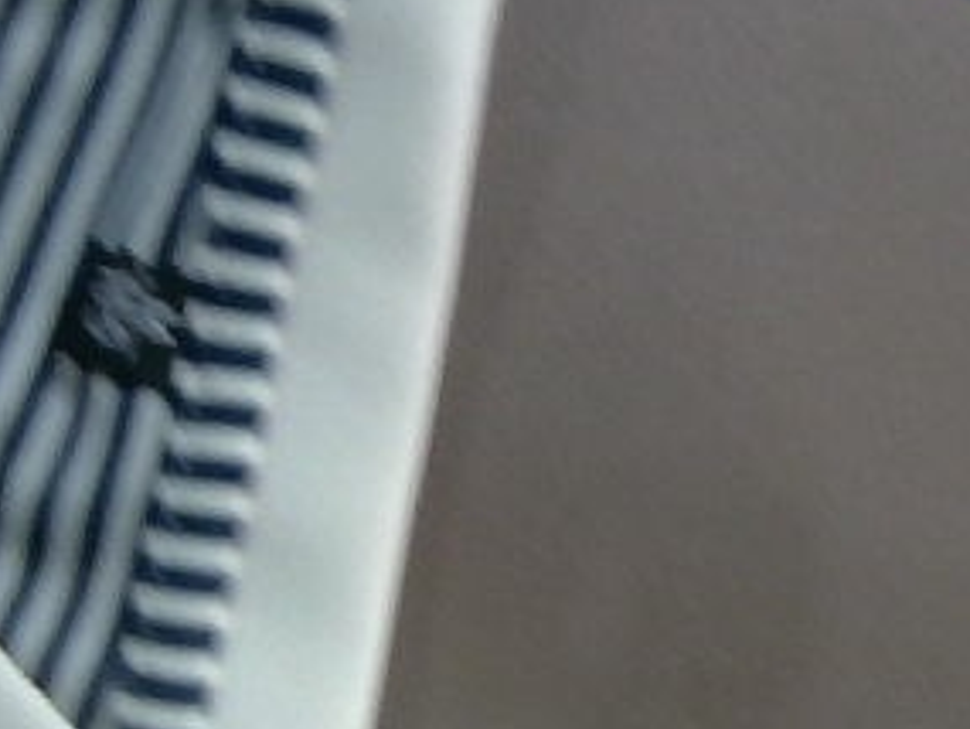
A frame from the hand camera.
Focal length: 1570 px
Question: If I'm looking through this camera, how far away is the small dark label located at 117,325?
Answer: Around 203 mm.

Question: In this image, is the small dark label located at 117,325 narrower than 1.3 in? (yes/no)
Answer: Yes.

